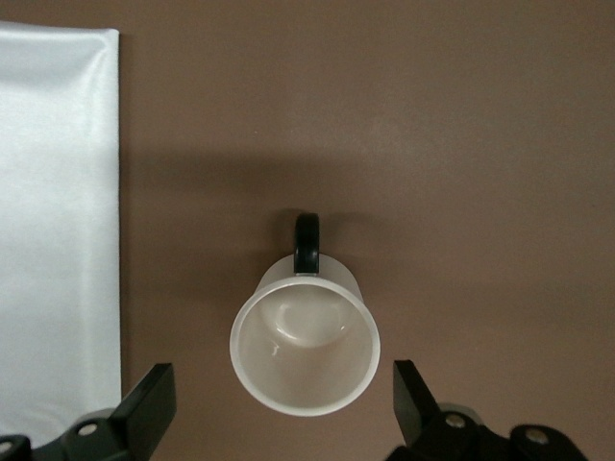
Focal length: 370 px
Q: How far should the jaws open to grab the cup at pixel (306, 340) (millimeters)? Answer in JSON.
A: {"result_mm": 91}
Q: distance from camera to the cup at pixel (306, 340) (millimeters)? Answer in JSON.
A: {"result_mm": 319}
